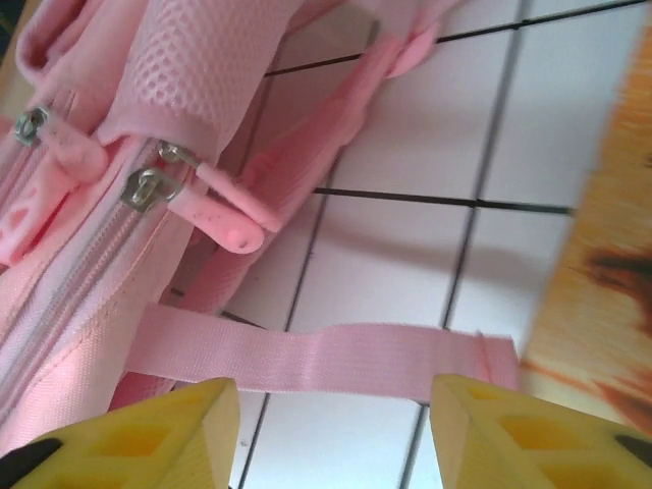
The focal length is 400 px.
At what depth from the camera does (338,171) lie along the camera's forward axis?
26.4cm

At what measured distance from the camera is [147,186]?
141 millimetres

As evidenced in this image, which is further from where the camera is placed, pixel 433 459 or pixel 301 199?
pixel 301 199

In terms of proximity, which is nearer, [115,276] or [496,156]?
[115,276]

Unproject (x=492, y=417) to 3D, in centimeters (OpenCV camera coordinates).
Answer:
(2.9, 2.9, 6.9)

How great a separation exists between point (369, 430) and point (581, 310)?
118 millimetres

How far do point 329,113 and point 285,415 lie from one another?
0.629 ft

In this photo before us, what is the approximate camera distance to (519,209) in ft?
0.614

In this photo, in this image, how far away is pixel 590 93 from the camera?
0.181 m

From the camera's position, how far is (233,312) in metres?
0.292

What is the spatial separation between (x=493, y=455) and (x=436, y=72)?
226mm

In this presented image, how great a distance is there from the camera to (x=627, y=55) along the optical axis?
0.576 feet

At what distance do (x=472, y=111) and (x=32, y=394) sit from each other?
236 mm

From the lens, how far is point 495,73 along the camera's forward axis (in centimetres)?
21.2

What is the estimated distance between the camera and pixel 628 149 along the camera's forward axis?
14.2 centimetres

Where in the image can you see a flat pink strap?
(336, 359)

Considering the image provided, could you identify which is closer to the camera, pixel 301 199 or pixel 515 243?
pixel 515 243

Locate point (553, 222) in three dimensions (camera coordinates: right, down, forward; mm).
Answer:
(101, -12, 177)
